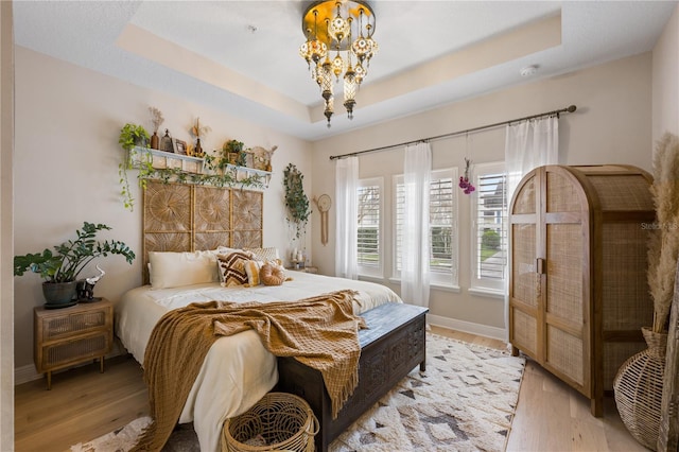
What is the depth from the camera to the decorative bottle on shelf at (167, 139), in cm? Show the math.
Edges: (165, 129), (168, 152)
True size across the view ≈ 26.4 cm
Apparent size = √((168 − 165)² + (152 − 129)²) = 23 px
Focal length ≈ 290 px
Depth = focal length × true size / apparent size = 290 × 26.4 / 23 = 332.9 cm
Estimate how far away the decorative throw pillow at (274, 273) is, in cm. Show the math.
Edges: (258, 274), (285, 274)
True size across the view ≈ 28.8 cm
Apparent size = 285 − 258 = 27 px
Depth = focal length × true size / apparent size = 290 × 28.8 / 27 = 309.3 cm
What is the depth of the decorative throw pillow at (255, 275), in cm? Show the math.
Edges: (253, 260), (253, 286)
True size across the view ≈ 28.0 cm
Apparent size = 286 − 260 = 26 px
Depth = focal length × true size / apparent size = 290 × 28.0 / 26 = 312.3 cm
